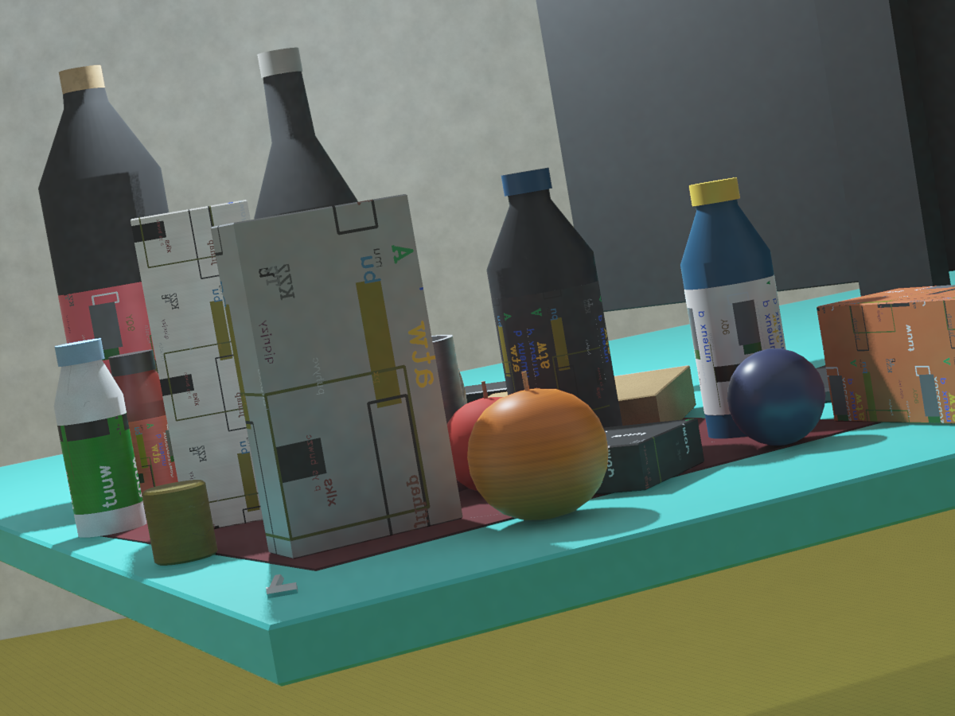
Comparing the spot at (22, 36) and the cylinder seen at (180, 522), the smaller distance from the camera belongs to the cylinder seen at (180, 522).
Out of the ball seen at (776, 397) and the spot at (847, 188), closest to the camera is the ball seen at (776, 397).
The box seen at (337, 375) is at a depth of 1.13 m.
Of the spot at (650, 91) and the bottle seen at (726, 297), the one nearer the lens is the bottle seen at (726, 297).
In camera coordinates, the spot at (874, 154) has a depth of 1.41 m.
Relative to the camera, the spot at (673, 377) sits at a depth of 1.43 m.
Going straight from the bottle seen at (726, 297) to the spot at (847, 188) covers 0.18 m.
